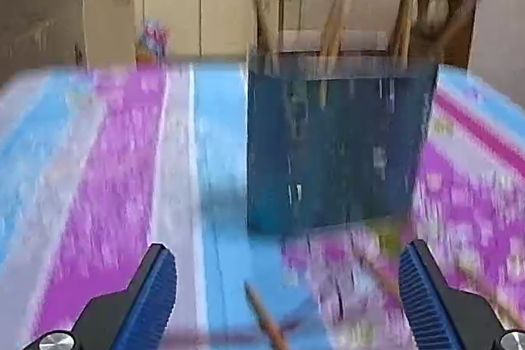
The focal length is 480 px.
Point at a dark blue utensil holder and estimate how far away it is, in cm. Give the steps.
Position in the image: (335, 141)
Edge pixels: (247, 144), (421, 145)
Span in pixels = sqrt((421 - 247)^2 + (145 - 144)^2) = 174 px
Real span ≈ 13.4 cm
Distance = focal length * real span / span in pixels = 480 * 13.4 / 174 = 37.0 cm
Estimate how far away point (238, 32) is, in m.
3.204
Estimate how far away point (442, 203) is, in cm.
42.4
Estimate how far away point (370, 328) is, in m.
0.283
